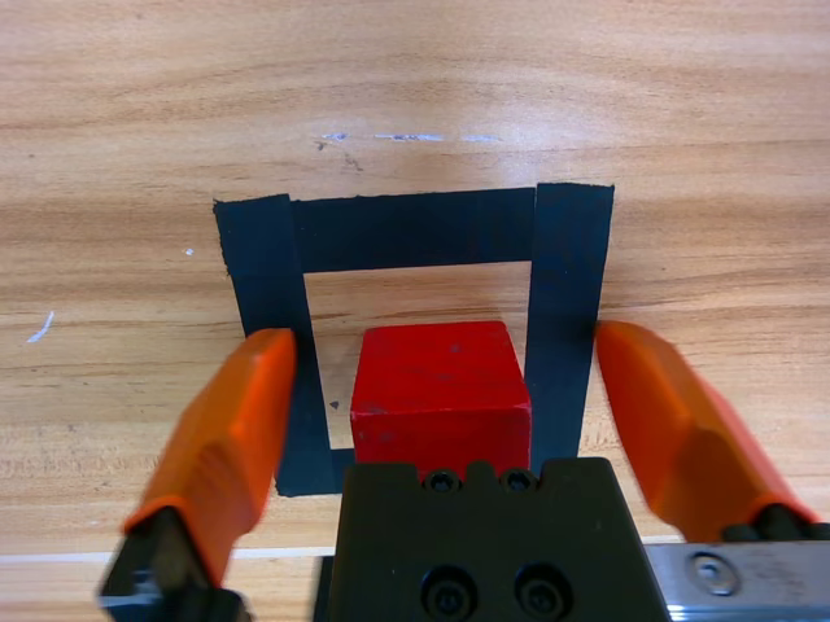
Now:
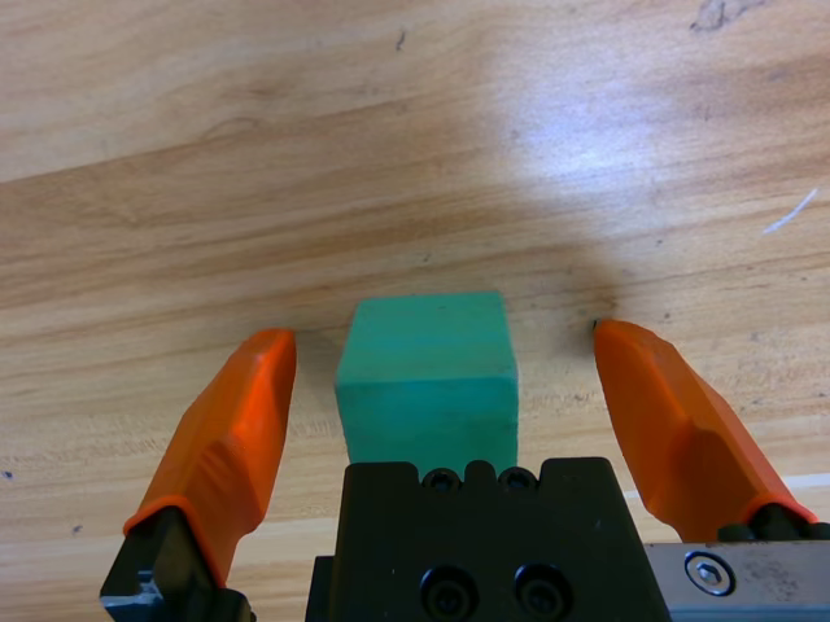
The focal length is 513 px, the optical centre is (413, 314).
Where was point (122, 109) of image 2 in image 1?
out of view
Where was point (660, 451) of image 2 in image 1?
on the gripper
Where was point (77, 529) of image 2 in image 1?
out of view
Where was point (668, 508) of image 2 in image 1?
on the gripper
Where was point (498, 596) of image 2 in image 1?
on the gripper
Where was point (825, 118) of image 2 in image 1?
[28, 256]
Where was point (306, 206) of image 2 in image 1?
out of view
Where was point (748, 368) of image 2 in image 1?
[83, 454]
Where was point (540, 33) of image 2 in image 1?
out of view
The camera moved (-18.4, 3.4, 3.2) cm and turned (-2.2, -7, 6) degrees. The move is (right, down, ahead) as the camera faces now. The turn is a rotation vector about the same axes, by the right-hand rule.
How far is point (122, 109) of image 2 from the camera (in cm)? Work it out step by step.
Match in image 1: out of view, so can't triangulate
Depth ~ 12.5 cm
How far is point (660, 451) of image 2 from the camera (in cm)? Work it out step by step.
Match in image 1: it moves with the camera, so can't triangulate
Depth ~ 10.6 cm
